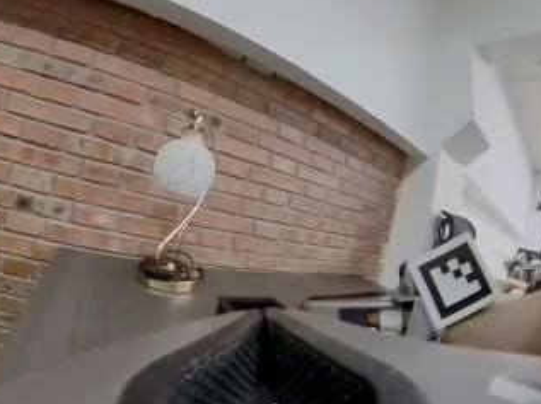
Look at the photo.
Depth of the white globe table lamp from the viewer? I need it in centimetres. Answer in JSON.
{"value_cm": 49.1}
